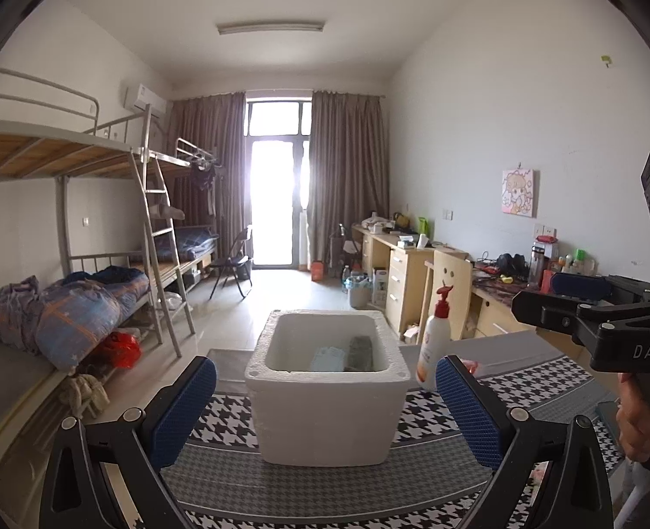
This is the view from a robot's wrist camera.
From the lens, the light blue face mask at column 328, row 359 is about 0.323m away.
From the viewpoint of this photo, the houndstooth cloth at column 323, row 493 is 0.236m away.
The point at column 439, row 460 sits 0.274m from the camera.
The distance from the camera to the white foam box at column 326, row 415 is 0.250m.
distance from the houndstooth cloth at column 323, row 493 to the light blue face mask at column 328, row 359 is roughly 0.181m
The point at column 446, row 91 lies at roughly 1.949m from the camera.
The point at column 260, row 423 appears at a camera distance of 0.255m.
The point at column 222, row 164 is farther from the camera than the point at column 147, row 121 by 2.008m.
